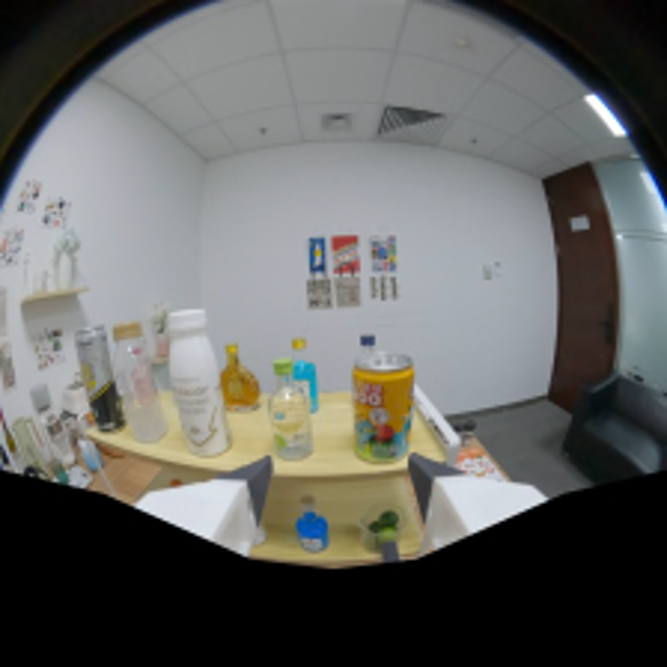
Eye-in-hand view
Report the depth value at the orange can @ <382, 406>. (in inches) Format: JSON
Answer: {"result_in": 8.0}
I'm about to grab the orange can @ <382, 406>. How wide is it, in inches? Format: JSON
Answer: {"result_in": 1.9}
Distance of the white bottle @ <195, 382> from the lens, in inches? Format: JSON
Answer: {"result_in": 8.4}
